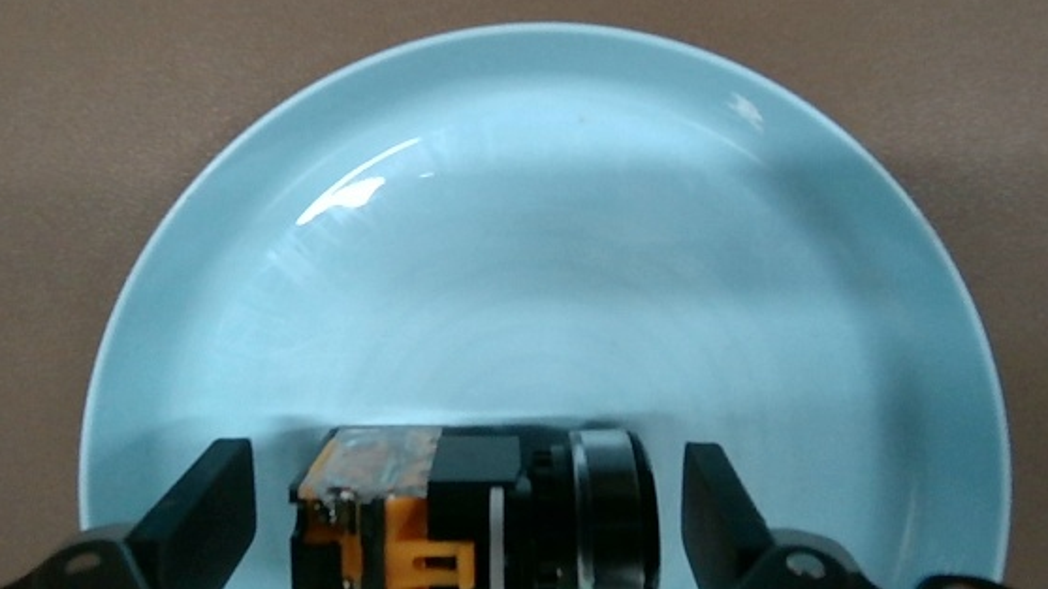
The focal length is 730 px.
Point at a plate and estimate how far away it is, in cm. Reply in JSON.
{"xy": [518, 222], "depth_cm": 15.6}
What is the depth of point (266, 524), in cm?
15.8
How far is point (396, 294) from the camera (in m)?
0.16
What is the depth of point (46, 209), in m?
0.16
